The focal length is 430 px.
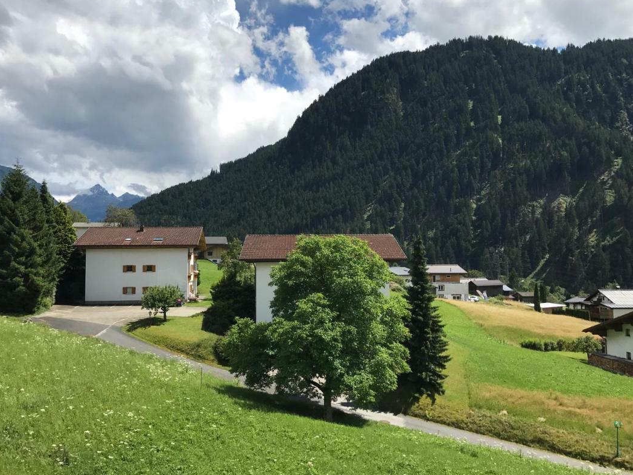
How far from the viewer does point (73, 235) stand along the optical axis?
55234 mm

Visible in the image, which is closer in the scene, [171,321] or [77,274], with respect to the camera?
[171,321]

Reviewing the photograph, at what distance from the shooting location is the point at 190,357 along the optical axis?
34.9 meters

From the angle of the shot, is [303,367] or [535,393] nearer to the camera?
[303,367]

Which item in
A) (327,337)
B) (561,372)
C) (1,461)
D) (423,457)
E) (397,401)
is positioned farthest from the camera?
(561,372)

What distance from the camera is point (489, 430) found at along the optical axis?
28825 millimetres

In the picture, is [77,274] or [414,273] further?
[77,274]

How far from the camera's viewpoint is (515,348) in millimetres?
48642

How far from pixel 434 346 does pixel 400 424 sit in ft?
21.7

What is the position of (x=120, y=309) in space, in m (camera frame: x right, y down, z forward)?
(-22.41, 8.31, 48.91)

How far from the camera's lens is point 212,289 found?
45.3m

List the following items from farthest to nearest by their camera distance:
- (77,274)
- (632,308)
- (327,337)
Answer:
(632,308), (77,274), (327,337)

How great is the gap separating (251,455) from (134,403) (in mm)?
5244

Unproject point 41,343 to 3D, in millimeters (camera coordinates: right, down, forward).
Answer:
(-15128, 5838, 23462)

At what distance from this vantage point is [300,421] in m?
19.3

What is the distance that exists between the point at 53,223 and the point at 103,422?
147ft

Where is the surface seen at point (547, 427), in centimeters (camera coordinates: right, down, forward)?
(1477, 1223, 2869)

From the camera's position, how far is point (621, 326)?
49.4m

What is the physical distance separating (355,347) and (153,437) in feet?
40.6

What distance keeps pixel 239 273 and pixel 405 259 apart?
16994 millimetres

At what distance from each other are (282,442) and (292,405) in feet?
30.4

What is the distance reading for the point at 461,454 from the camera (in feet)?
62.9

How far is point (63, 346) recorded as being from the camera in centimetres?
2343
